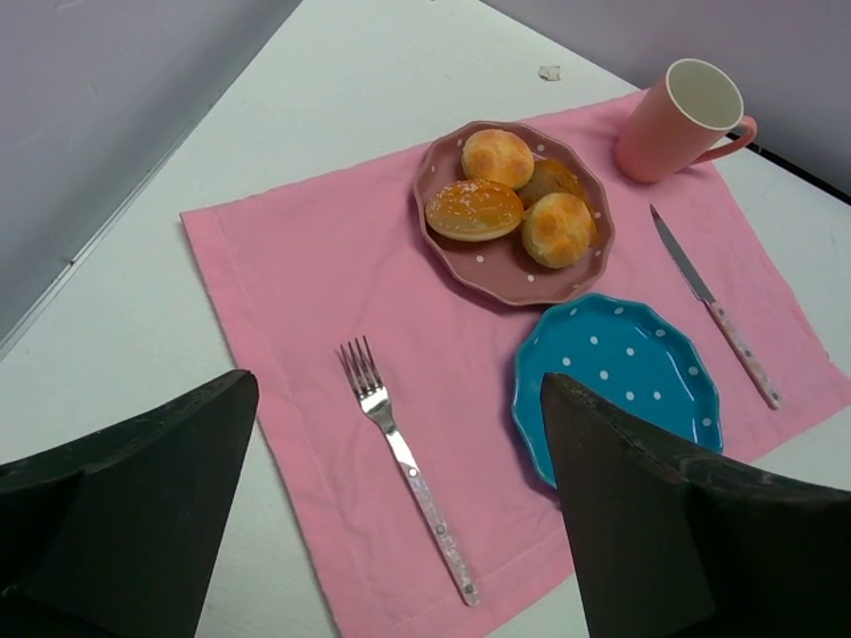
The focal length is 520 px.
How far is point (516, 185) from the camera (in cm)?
47.2
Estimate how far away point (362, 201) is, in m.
0.468
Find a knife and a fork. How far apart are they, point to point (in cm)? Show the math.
Knife: pixel (716, 311), depth ≈ 51.4 cm
Fork: pixel (376, 407), depth ≈ 40.9 cm
Difference in the image plane ≈ 33.7 cm
Depth difference = 51.4 − 40.9 = 10.5 cm
Total distance = √(difference in the image plane² + depth difference²) = √(33.7² + 10.5²) = 35.3 cm
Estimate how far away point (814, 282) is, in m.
0.565
